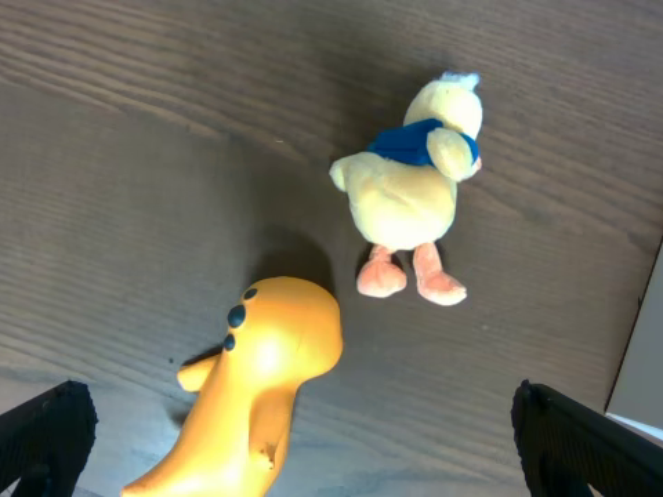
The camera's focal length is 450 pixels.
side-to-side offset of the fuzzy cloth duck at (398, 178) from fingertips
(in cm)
right by 5.7 cm
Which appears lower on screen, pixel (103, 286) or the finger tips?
the finger tips
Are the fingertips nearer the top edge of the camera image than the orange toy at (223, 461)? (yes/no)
yes
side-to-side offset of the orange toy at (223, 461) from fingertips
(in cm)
left by 3.7 cm
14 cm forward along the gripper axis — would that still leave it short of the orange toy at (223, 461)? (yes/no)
no
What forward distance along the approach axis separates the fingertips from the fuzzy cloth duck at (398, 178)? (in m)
approximately 0.176 m
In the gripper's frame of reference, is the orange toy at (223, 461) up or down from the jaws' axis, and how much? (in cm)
down by 12.0 cm
